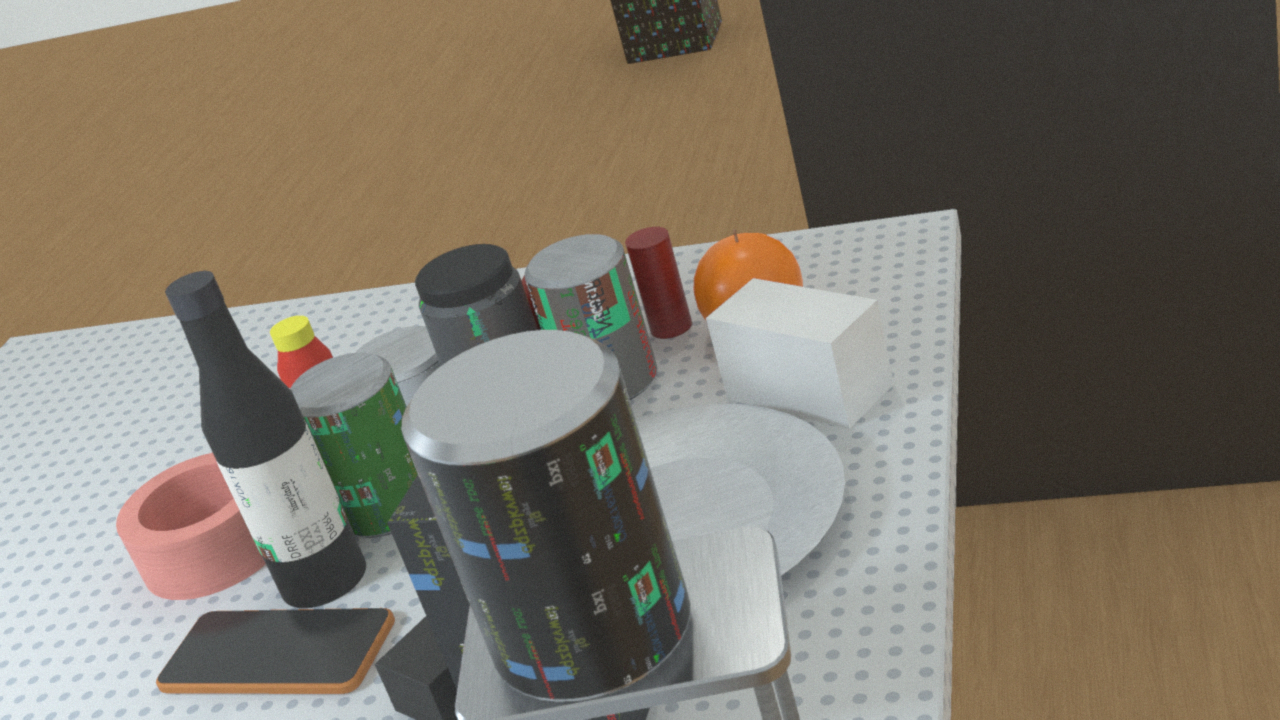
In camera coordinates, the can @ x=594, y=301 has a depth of 107.0 cm.
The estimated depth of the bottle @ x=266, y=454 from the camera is 93.9 cm.
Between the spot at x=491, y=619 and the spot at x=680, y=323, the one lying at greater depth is the spot at x=680, y=323.
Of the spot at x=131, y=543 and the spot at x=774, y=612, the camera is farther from the spot at x=131, y=543.
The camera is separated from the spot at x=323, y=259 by 354.8 cm.
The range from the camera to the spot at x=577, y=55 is 433.7 cm.
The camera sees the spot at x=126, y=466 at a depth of 122.5 cm.
